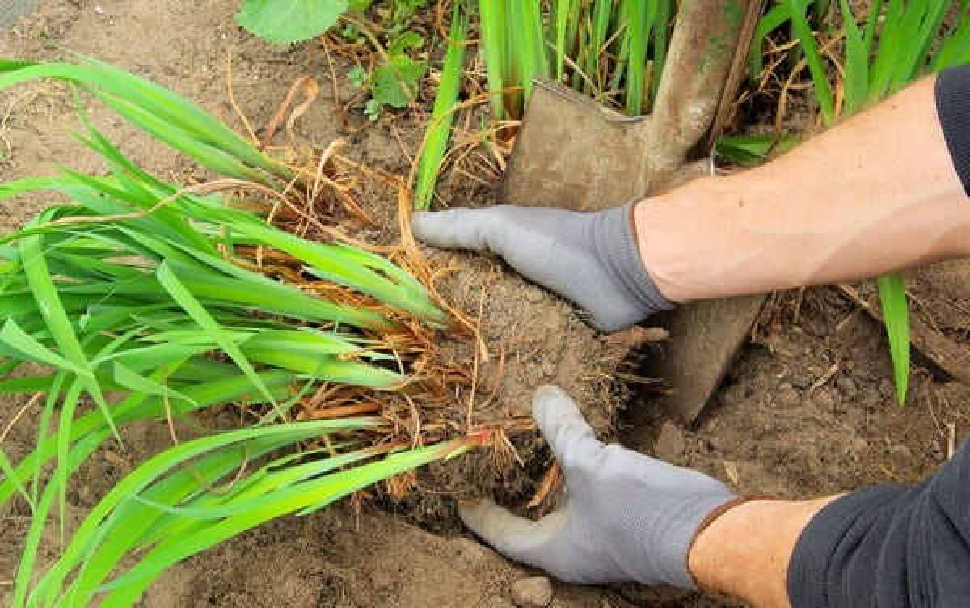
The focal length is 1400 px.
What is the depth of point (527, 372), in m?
1.079
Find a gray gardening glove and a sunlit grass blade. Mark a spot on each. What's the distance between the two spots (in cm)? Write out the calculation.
Gray gardening glove: pixel (605, 510), depth ≈ 101.9 cm
Sunlit grass blade: pixel (896, 329), depth ≈ 104.1 cm
Gap across the image ≈ 25.4 cm
Depth gap = 104.1 - 101.9 = 2.2 cm
Distance = √(gap across the image² + depth gap²) = √(25.4² + 2.2²) = 25.5 cm
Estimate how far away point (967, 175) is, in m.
0.936
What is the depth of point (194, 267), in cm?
95.4
